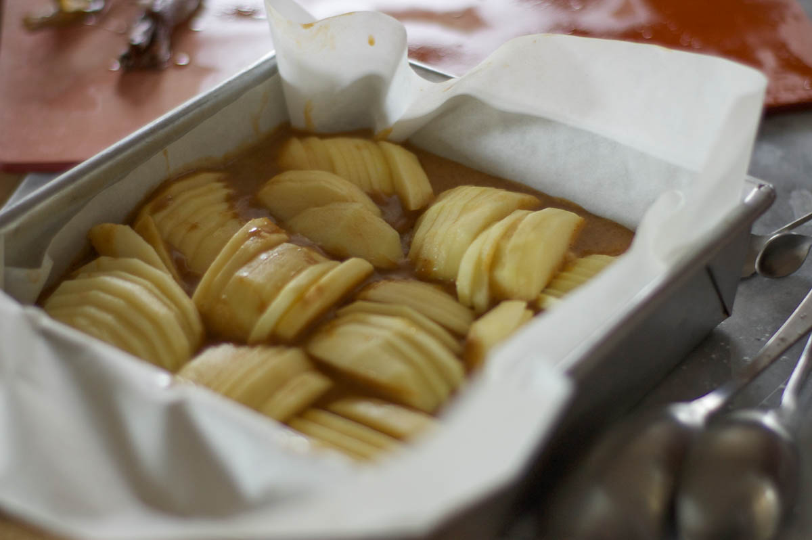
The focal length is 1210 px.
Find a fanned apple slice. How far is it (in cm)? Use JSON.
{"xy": [259, 377], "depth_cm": 45.1}
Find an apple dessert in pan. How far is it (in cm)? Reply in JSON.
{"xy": [334, 279], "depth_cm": 49.5}
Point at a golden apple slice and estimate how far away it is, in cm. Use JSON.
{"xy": [371, 364], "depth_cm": 45.6}
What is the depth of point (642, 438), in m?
0.423
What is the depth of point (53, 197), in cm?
51.2
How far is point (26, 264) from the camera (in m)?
0.505
